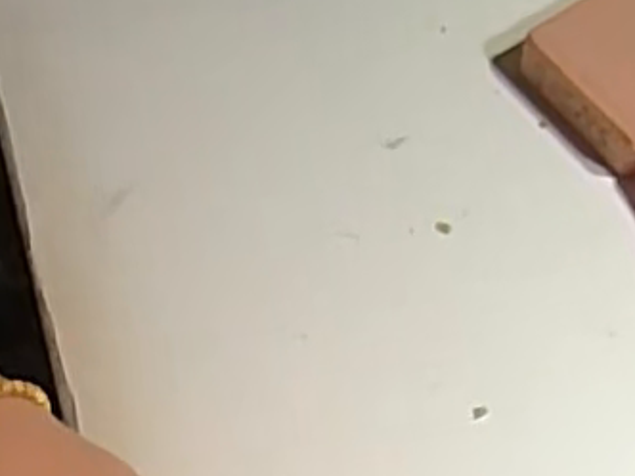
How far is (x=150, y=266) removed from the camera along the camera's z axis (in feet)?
1.104

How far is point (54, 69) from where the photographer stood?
375mm

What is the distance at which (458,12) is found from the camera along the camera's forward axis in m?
0.386

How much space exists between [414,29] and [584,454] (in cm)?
15.1

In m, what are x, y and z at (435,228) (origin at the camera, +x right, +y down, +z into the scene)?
(0.035, -0.003, 0.344)

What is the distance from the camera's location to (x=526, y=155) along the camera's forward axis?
358 millimetres

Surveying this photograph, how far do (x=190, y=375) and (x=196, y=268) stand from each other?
34 millimetres

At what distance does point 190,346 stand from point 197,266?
2.6 cm

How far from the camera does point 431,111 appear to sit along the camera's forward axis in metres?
0.365

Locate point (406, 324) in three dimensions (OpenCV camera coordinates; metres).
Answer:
(0.025, 0.025, 0.331)

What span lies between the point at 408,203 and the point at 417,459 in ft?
0.268

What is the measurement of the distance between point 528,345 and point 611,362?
0.91 inches

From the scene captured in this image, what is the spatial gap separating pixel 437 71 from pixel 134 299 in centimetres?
12.2

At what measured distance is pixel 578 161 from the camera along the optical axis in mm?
357

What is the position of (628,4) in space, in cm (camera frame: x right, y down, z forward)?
(9.8, -7.3, 36.7)

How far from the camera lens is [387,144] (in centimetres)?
35.8

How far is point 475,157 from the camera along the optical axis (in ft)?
1.174

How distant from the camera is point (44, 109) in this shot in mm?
367
